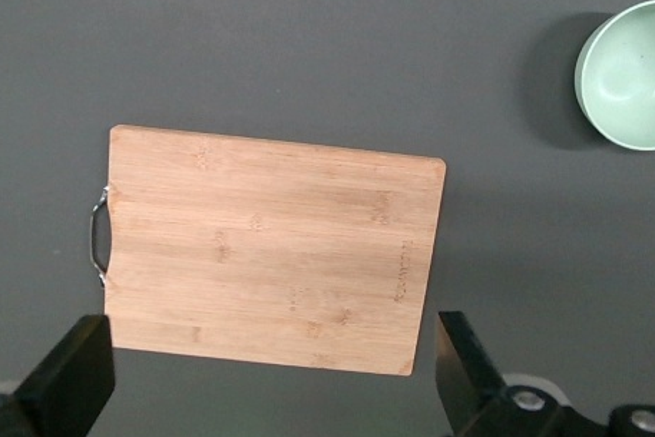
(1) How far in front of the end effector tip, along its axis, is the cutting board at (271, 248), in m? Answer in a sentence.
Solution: The cutting board at (271, 248) is 0.392 m ahead.
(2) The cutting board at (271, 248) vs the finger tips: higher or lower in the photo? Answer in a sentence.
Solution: The cutting board at (271, 248) is higher in the photo.
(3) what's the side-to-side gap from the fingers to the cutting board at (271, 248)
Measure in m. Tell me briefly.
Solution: 0.030 m left, roughly.
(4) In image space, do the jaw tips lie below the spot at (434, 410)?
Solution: No.
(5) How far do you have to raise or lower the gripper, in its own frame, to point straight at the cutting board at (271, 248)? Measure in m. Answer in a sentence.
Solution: Shift 0.083 m down.
